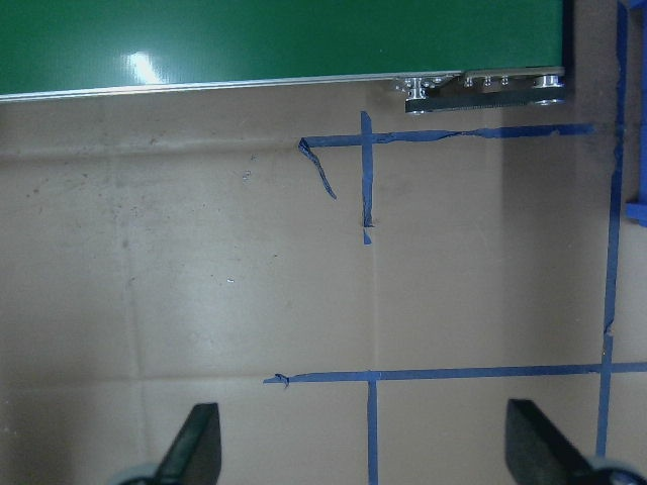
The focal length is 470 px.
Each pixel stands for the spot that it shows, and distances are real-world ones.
how far away is the point at column 214, row 25 from the point at column 378, row 64
approx 133 millimeters
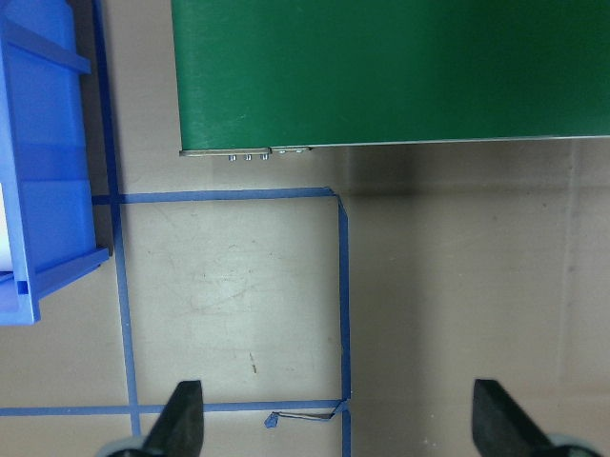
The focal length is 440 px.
how far away is the point at column 262, row 142 from the point at column 164, row 119
approx 131 millimeters
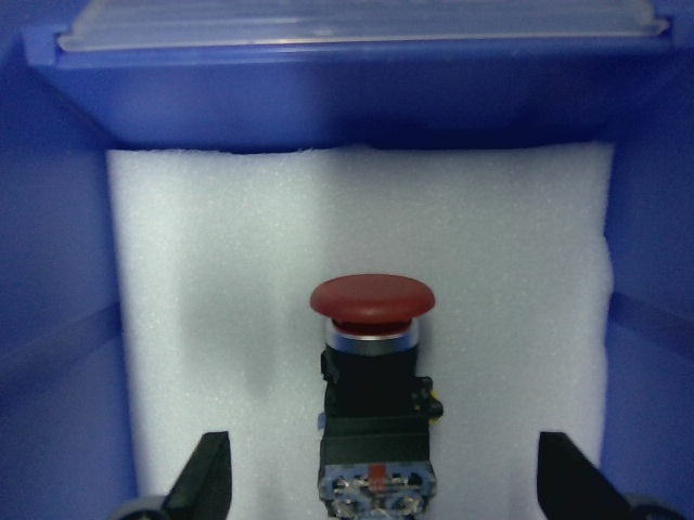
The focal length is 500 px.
how far away is the point at column 53, row 179 from the point at column 491, row 387
approx 159 millimeters
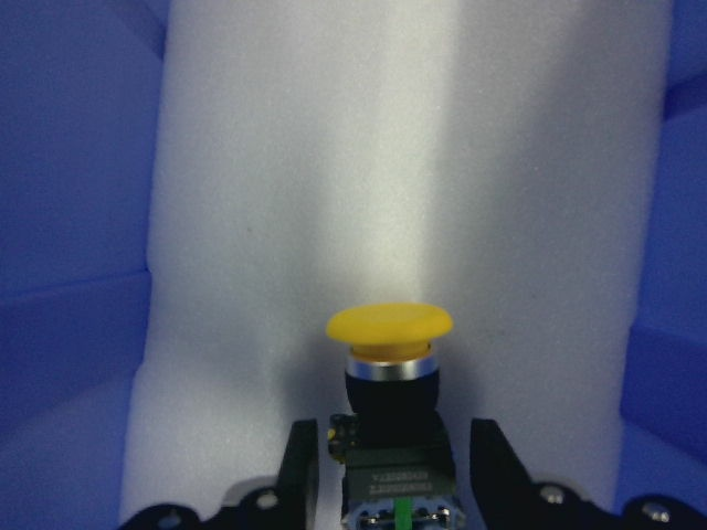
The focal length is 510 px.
how far away is the point at column 273, row 95 from the point at column 129, row 152
approx 52 millimeters
